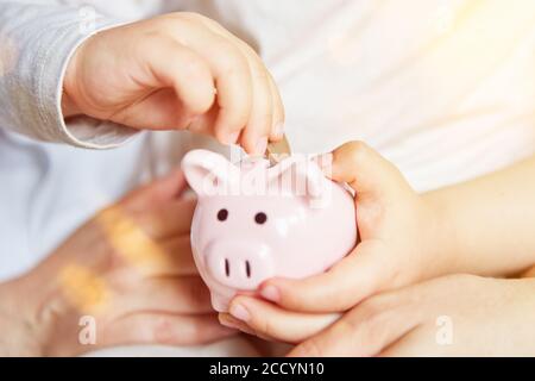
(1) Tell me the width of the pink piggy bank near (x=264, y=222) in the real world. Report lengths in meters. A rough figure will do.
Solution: About 0.07 meters.
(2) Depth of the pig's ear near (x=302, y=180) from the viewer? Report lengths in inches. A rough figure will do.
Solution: About 23 inches.
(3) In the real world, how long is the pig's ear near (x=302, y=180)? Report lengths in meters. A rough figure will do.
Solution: About 0.03 meters.
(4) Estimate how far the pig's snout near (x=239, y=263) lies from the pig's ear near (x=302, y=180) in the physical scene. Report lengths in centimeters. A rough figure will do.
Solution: About 5 centimeters.
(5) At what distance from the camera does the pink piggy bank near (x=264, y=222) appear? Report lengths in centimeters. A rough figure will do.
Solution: About 58 centimeters.
